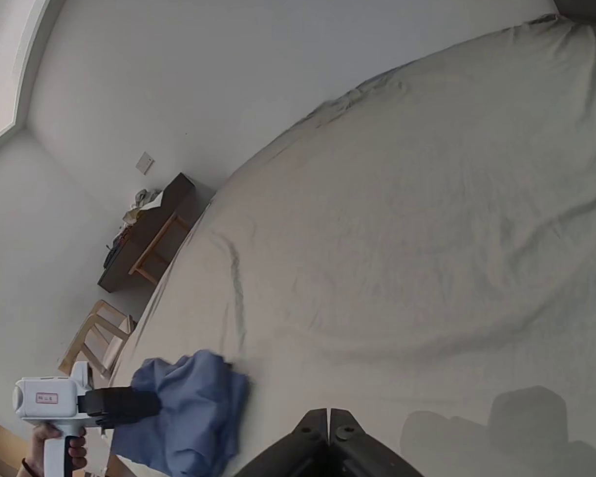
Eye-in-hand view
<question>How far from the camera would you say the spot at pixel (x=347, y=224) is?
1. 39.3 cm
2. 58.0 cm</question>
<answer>1</answer>
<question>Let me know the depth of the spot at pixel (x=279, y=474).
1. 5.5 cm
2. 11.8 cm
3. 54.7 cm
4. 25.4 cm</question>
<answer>1</answer>
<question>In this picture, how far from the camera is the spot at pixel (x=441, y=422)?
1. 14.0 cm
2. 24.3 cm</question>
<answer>1</answer>
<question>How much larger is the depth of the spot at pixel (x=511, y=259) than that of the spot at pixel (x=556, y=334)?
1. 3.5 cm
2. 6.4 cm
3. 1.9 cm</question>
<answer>2</answer>
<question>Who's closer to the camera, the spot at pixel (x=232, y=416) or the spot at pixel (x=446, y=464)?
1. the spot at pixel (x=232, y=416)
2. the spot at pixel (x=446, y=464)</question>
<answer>2</answer>
